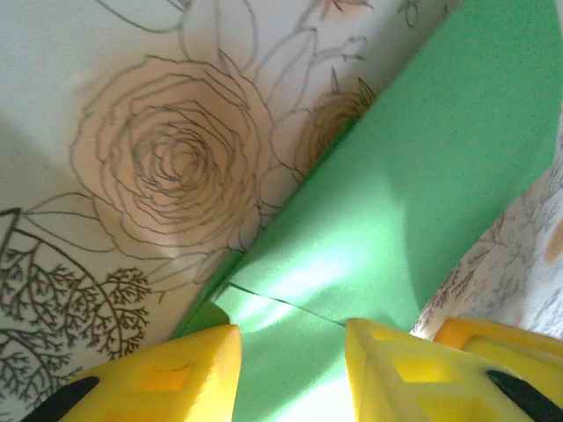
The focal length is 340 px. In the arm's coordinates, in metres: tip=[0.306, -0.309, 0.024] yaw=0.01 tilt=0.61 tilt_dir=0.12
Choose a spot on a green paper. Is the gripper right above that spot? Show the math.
Green paper: pixel (397, 193)
Spot straight below the gripper: (276, 322)
Gap right in the picture ~ 0.044 m
Gap up in the picture ~ 0.032 m
Picture right, in the arm's axes = (cos(yaw), sin(yaw)) = (cos(0.01), sin(0.01)) = (1.000, 0.010)
Picture up, in the arm's axes = (-sin(yaw), cos(yaw)) = (-0.010, 1.000)
Move = gap right * picture right + gap up * picture up = 0.044 * (1.000, 0.010) + 0.032 * (-0.010, 1.000) = (0.044, 0.032) m
Target = tip + move = (0.306, -0.309) + (0.044, 0.032) = (0.350, -0.277) m
Length of the move = sqrt(0.044**2 + 0.032**2) = 0.054 m
Lined up (within 0.02 m)? 0.054 >= 0.02, so no
